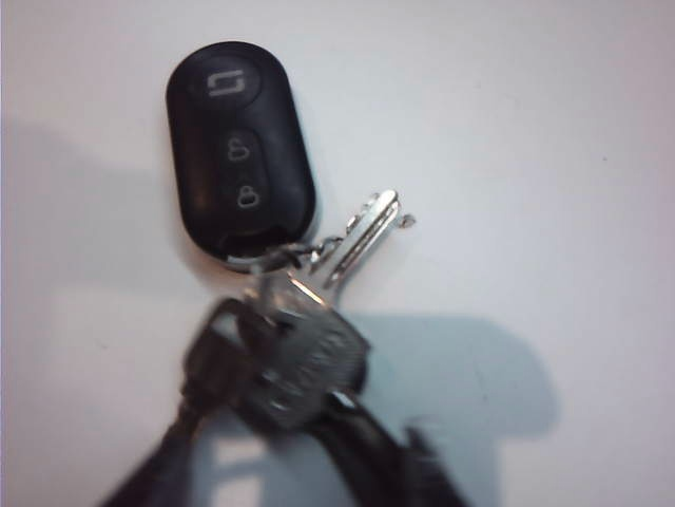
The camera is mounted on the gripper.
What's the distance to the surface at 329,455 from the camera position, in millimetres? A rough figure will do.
roughly 107 mm

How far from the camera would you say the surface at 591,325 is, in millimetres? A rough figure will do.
roughly 119 mm

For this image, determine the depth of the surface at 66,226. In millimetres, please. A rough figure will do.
roughly 131 mm

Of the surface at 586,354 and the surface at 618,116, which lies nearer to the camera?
the surface at 586,354

